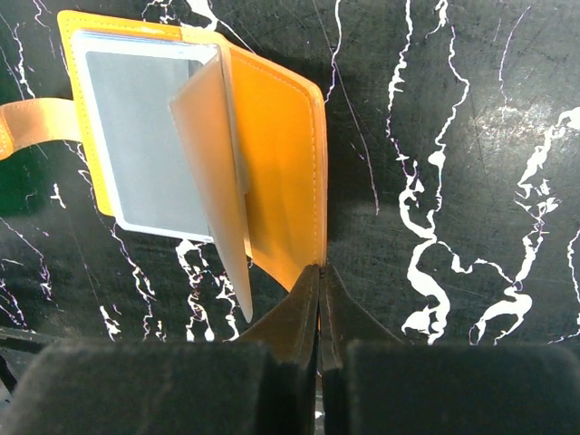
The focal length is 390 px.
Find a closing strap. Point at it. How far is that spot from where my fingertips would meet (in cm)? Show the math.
Where the fingertips would meet: at (319, 272), depth ≈ 14.9 cm
Closing strap: at (30, 127), depth ≈ 19.1 cm
Forward = object depth - fingertip depth = 19.1 - 14.9 = 4.2 cm
Right of the fingertips ≈ -14.3 cm
Down from the fingertips ≈ -6.5 cm
Distance = √(forward² + right² + down²) = √(4.2² + (-14.3)² + (-6.5)²) = 16.3 cm
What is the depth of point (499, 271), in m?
0.194
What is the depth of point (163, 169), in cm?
18.5
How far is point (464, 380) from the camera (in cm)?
3.1
